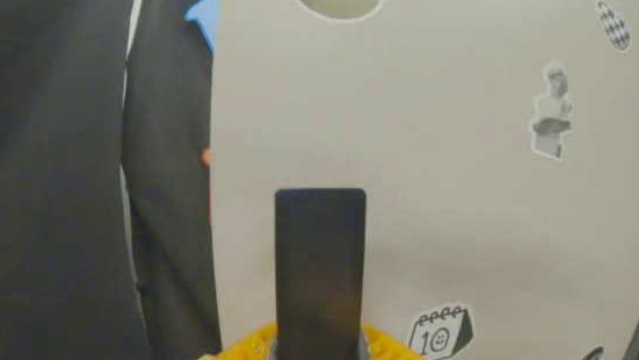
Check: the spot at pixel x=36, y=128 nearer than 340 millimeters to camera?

no

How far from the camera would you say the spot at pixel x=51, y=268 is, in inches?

30 inches

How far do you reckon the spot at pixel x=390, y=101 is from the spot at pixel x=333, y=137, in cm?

3 centimeters

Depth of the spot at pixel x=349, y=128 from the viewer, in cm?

16 centimeters

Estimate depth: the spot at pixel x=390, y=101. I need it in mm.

165 millimeters

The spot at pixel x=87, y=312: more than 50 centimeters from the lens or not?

yes

